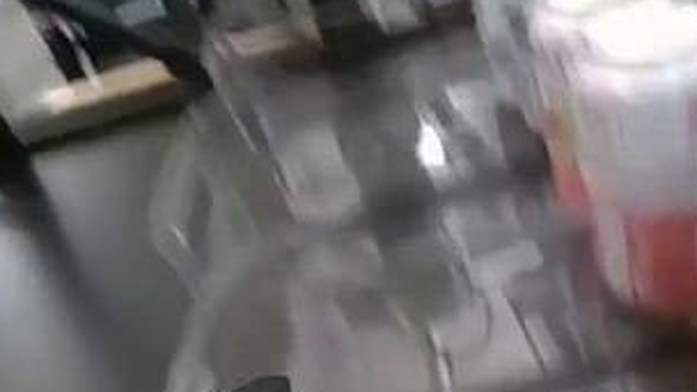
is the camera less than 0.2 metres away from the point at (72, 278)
no
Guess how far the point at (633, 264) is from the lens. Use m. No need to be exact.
0.31 metres
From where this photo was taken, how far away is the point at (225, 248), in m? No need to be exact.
0.49 metres
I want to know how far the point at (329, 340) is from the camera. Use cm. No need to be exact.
38 centimetres
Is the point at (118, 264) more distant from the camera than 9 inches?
yes
